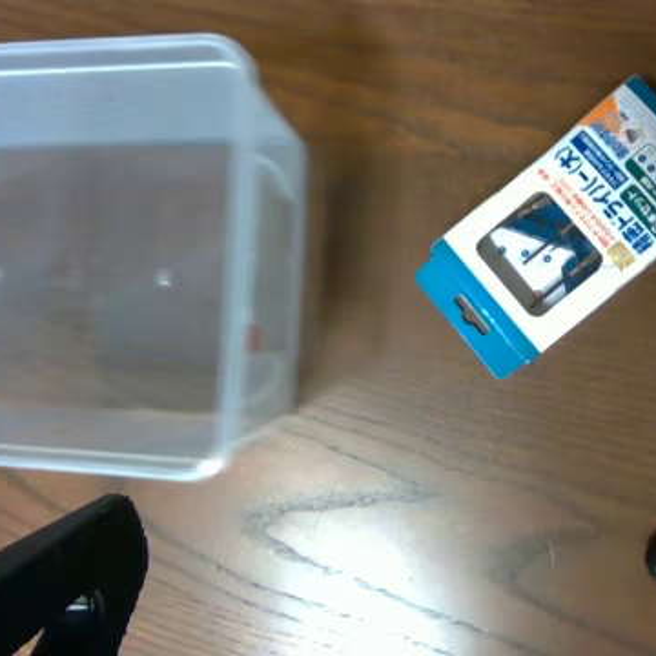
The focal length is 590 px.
- How far to go forward till I'm level with the container at (70, 174) (cm)? Leave out the unit.
= 29.7
- Distance from the end of the fingers to the box at (627, 184), please. (in cm) Leave out the unit.
= 23.7
- What's the lateral misalignment of the container at (70, 174) relative to the jaws (cm)? Leave out the unit. Positive means left.
= 21.3
